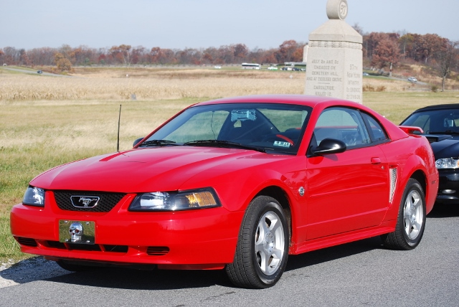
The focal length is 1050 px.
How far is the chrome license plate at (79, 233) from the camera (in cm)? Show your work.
Edges: (59, 231), (95, 232)
Real size ≈ 23.6 cm
Apparent size = sqrt((95 - 59)^2 + (232 - 231)^2) = 36 px
Distance from the camera = focal length * real size / apparent size = 1050 * 23.6 / 36 = 688.3 cm
